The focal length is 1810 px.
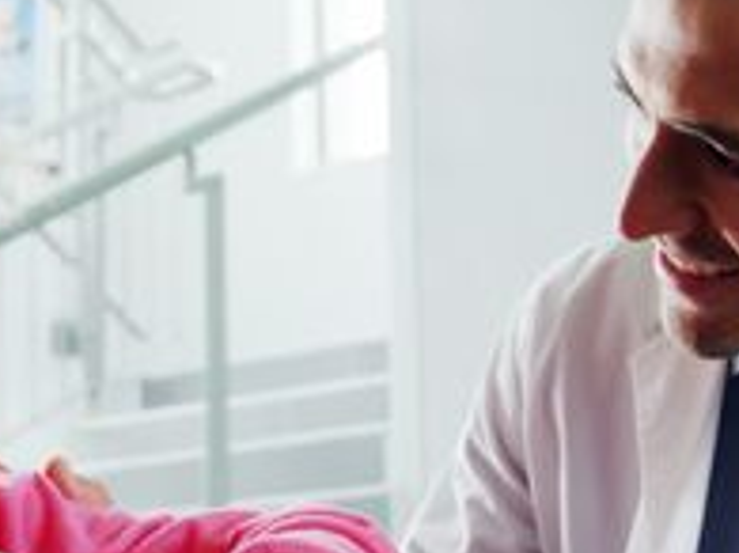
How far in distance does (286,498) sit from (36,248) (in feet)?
6.44

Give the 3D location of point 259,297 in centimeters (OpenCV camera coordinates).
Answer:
(-40, 8, 664)

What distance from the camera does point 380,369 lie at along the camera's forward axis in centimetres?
531

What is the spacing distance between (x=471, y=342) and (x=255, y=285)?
353cm

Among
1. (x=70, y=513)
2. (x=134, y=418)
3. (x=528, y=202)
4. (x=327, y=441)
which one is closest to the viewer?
(x=70, y=513)

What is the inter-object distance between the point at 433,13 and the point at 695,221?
7.08 ft

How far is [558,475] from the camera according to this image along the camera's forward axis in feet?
4.57

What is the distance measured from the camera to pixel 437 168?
3.25m

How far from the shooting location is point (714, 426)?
4.28 ft

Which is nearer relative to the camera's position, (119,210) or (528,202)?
(528,202)

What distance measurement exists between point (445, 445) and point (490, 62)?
679 mm

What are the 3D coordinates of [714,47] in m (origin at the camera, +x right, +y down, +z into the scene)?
(0.21, -0.14, 1.15)

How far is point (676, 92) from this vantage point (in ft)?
3.81

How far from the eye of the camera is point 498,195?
3.17 metres

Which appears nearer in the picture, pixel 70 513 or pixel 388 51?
pixel 70 513

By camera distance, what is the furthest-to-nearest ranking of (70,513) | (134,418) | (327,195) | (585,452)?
(327,195), (134,418), (585,452), (70,513)

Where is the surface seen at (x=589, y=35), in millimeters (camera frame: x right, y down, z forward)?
(364, -401, 3070)

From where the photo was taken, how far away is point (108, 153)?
263 inches

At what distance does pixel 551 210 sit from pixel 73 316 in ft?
10.9

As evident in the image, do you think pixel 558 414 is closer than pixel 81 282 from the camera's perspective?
Yes

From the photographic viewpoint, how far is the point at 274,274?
21.6 feet

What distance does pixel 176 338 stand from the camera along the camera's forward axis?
21.5 ft

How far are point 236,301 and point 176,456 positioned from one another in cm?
175
